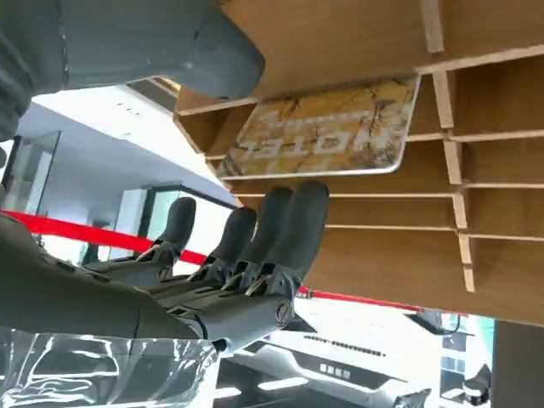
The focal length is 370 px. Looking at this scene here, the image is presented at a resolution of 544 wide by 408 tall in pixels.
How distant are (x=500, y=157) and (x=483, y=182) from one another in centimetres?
1.0

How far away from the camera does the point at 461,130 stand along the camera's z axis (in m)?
0.113

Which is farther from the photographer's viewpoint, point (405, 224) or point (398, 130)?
point (405, 224)

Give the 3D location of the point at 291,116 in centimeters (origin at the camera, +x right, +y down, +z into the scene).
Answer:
(0.6, -2.7, 11.5)

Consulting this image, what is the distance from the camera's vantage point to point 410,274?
0.659 ft

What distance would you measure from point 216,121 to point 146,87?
0.431 ft

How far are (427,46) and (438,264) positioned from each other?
13.0 cm

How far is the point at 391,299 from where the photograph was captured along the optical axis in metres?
0.202

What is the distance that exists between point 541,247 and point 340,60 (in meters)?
0.140

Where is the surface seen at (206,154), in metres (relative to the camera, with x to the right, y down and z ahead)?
(-0.030, -0.023, 0.167)

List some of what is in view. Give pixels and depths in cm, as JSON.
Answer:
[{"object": "wooden organizer", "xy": [541, 94], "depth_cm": 10.6}, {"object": "card", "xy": [324, 127], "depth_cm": 10.4}]

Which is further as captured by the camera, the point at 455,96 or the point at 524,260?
the point at 524,260

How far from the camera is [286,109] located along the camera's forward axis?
11.9cm

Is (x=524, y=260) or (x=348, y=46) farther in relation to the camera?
(x=524, y=260)

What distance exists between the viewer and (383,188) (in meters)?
0.145

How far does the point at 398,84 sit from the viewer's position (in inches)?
4.06

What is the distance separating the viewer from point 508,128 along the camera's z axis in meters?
0.106

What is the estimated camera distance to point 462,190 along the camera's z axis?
0.132 m
